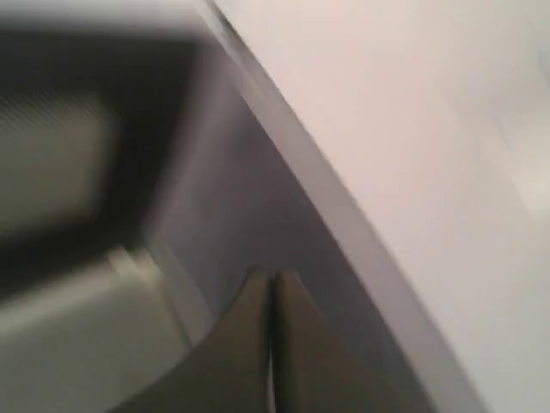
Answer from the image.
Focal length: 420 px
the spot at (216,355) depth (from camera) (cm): 7.5
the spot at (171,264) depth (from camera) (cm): 39.4
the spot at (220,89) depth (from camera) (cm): 29.5
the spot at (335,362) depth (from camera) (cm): 7.4
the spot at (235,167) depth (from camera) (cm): 30.2
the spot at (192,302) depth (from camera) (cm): 38.5
